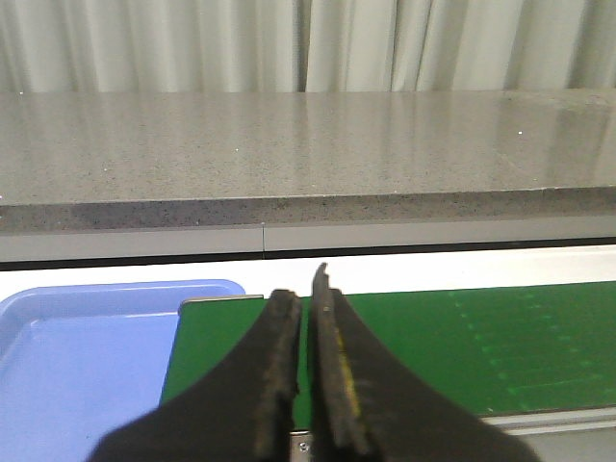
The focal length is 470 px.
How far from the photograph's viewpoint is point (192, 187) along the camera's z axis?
62.9 centimetres

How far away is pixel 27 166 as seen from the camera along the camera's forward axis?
68.7 cm

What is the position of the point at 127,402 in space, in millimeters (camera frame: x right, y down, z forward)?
(-162, 172, 424)

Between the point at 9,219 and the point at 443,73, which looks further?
the point at 443,73

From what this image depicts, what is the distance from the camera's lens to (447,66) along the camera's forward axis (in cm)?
118.2

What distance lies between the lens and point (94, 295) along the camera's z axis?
52.3 centimetres

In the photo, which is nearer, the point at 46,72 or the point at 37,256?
the point at 37,256

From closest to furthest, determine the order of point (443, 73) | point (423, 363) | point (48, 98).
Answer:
point (423, 363)
point (48, 98)
point (443, 73)

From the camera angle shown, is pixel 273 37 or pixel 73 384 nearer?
pixel 73 384

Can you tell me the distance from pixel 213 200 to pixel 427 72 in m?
0.763

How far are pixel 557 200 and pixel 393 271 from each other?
0.245 meters

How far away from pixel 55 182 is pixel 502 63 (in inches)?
39.93

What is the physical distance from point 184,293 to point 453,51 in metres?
0.947

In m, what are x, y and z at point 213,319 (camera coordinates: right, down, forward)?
(-0.087, 0.099, 0.429)

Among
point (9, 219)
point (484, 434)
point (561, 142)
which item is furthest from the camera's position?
point (561, 142)

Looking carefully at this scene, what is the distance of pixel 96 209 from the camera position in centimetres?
58.7

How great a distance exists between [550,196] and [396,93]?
0.607 meters

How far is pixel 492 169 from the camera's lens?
0.702 m

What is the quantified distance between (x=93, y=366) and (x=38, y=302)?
0.373 feet

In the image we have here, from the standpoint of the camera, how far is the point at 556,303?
0.449 m

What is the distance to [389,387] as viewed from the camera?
0.073 meters

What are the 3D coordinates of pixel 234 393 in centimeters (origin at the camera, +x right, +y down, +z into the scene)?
(-1.1, 2.7, 7.1)

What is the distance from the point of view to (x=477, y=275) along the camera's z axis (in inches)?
24.10
